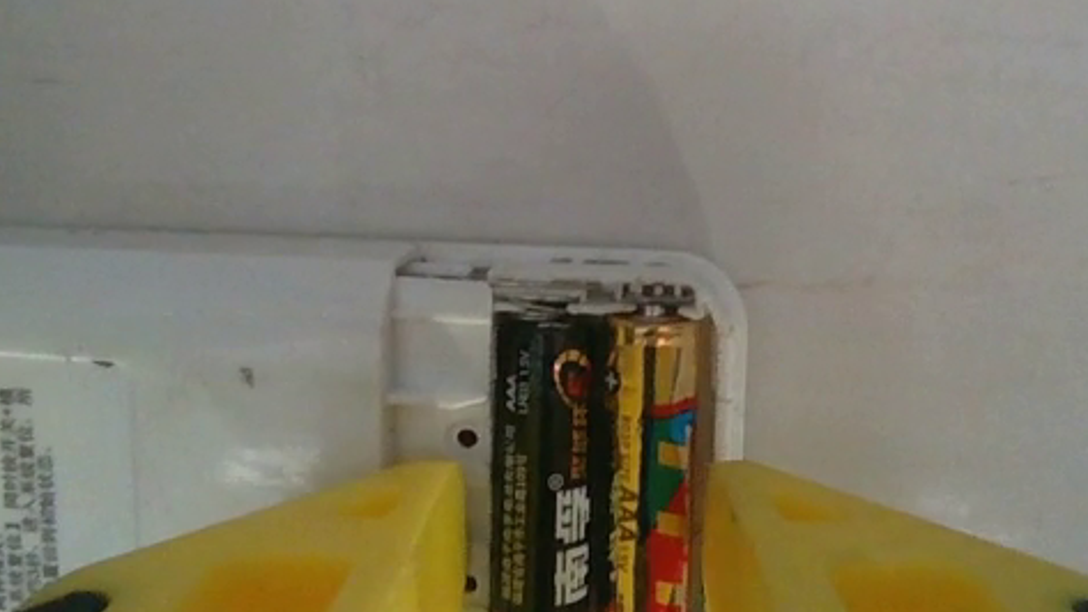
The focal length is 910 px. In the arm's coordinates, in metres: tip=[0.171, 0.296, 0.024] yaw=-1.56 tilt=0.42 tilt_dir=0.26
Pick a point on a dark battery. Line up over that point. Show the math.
Dark battery: at (548, 353)
Spot straight below the gripper: (585, 502)
Error right in the picture ≈ -0.004 m
Error up in the picture ≈ 0.017 m
Picture right, in the arm's axes = (cos(yaw), sin(yaw)) = (cos(-1.56), sin(-1.56)) = (0.011, -1.000)
Picture up, in the arm's axes = (-sin(yaw), cos(yaw)) = (1.000, 0.011)
Move = error right * picture right + error up * picture up = -0.004 * (0.011, -1.000) + 0.017 * (1.000, 0.011) = (0.017, 0.004) m
New position = tip + move = (0.171, 0.296) + (0.017, 0.004) = (0.188, 0.300) m
Length of the move = sqrt(0.017^2 + 0.004^2) = 0.017 m
Lined up before moving (within 0.02 m)? 0.017 < 0.02, so yes
